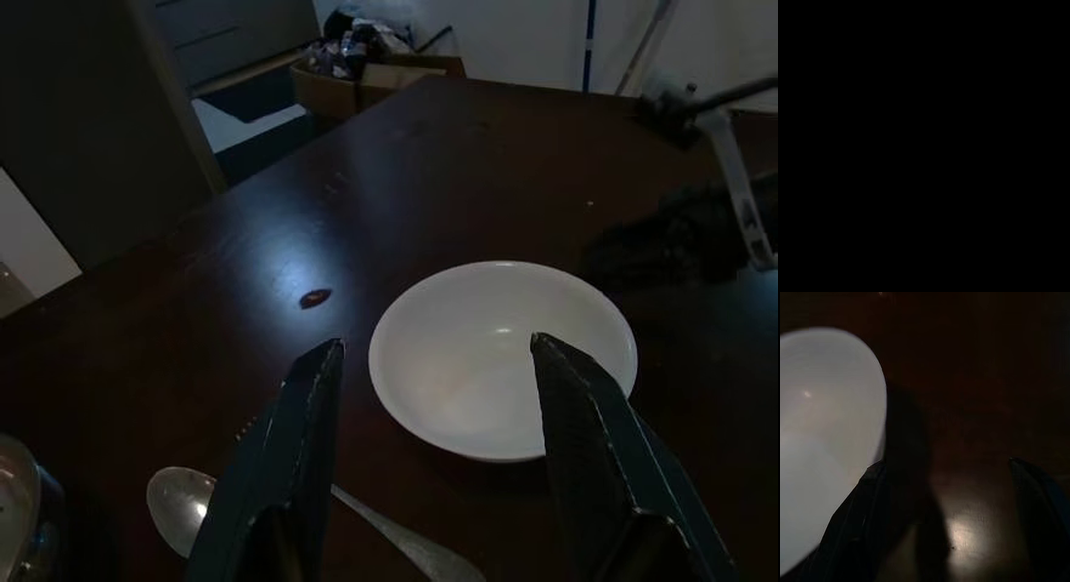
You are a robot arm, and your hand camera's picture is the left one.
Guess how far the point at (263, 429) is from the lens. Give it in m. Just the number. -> 0.079
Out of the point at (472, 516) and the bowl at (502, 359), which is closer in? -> point at (472, 516)
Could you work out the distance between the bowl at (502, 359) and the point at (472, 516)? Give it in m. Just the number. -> 0.108
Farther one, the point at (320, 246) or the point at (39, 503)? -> point at (320, 246)
